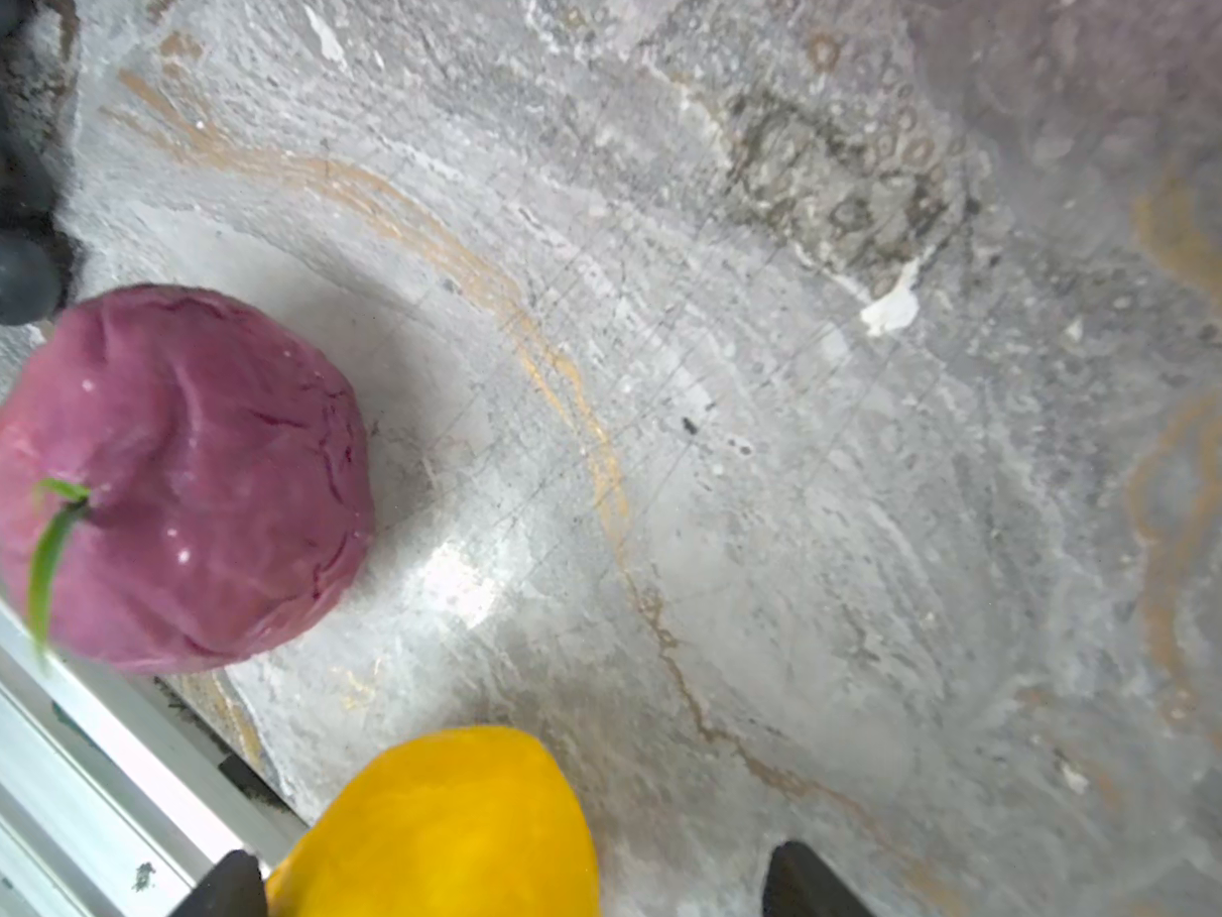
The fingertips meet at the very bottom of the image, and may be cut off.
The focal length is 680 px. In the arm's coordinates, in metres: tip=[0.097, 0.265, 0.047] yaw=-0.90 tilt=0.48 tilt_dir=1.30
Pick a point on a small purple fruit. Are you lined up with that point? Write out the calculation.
Small purple fruit: at (179, 476)
Where the gripper would land: (560, 762)
Gap right in the image ≈ -0.040 m
Gap up in the image ≈ 0.054 m
Image right, in the arm's axes = (cos(yaw), sin(yaw)) = (cos(-0.90), sin(-0.90)) = (0.622, -0.783)
Image up, in the arm's axes = (-sin(yaw), cos(yaw)) = (0.783, 0.622)
Move = gap right * image right + gap up * image up = -0.040 * (0.622, -0.783) + 0.054 * (0.783, 0.622) = (0.017, 0.065) m
New position = tip + move = (0.097, 0.265) + (0.017, 0.065) = (0.114, 0.330) m
Distance to move = sqrt(0.017^2 + 0.065^2) = 0.067 m
Lined up (within 0.02 m)? 0.067 >= 0.02, so no
